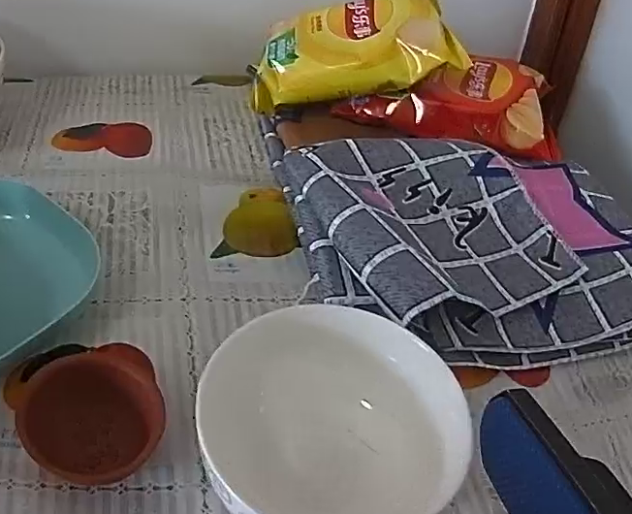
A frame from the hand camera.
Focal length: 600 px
**Question:** Find the distance between pixel <340, 442> and pixel <90, 393>. Use cm. Number only.
**Answer:** 13.2

**Question:** Find the distance between pixel <549, 167> and pixel <334, 238>. Use cm. Number only.
**Answer:** 22.3

**Question:** Find the distance between pixel <539, 186> and pixel <572, 367>. Use cm. Number only.
**Answer:** 14.3

**Question:** What is the distance between the camera and pixel <565, 288> (cm)? Number only.
**Answer:** 39.2

**Question:** Say the depth of pixel <340, 442>. Use cm. Number only.
**Answer:** 30.6

